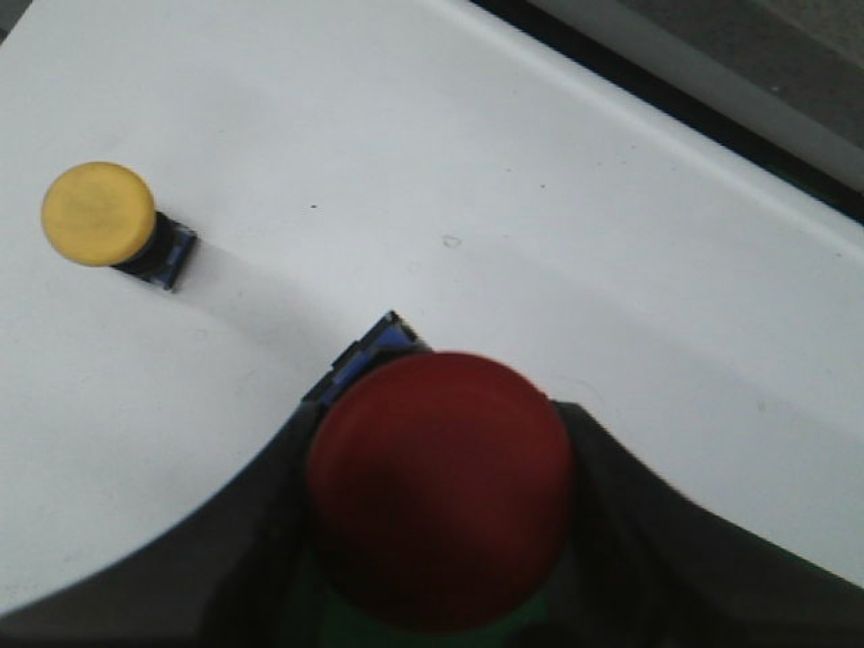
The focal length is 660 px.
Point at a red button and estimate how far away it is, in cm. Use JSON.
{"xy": [439, 471], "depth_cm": 9.4}
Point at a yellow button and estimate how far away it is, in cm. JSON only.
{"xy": [97, 208], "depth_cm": 23.5}
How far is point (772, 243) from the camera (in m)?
0.353
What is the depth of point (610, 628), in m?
0.083
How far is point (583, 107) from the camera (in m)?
0.348
